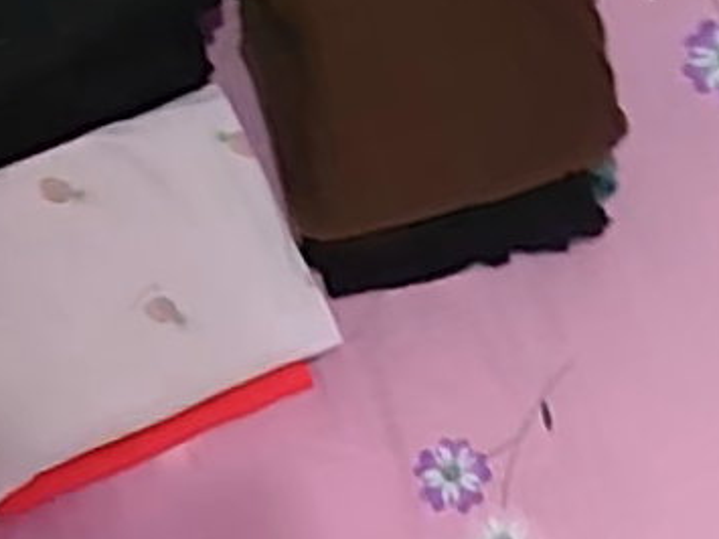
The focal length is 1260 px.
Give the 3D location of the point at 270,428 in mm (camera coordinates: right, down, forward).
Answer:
(-55, 98, 779)

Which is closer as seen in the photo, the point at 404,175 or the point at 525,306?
the point at 404,175

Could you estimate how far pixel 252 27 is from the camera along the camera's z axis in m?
0.759

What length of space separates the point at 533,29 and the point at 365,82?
0.328ft

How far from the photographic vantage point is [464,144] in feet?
2.348

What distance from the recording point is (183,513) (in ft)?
2.509

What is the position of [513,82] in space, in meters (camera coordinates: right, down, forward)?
(0.087, -0.105, 0.712)

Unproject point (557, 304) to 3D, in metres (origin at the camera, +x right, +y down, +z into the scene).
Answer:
(0.126, 0.023, 0.800)

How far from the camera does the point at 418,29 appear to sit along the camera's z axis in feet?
2.357

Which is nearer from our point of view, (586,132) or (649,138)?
(586,132)

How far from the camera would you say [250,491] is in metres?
0.771

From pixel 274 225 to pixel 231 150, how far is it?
0.050m

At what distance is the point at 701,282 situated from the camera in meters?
0.787

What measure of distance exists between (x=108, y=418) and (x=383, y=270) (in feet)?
0.657

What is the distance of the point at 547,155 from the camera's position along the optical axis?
724mm

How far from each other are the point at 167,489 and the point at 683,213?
1.198ft

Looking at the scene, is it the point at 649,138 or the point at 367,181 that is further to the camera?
the point at 649,138

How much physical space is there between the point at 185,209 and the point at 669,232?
30.2 cm

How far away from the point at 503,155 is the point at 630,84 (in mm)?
137

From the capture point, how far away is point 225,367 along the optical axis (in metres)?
0.728

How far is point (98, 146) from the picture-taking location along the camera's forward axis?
74.4cm
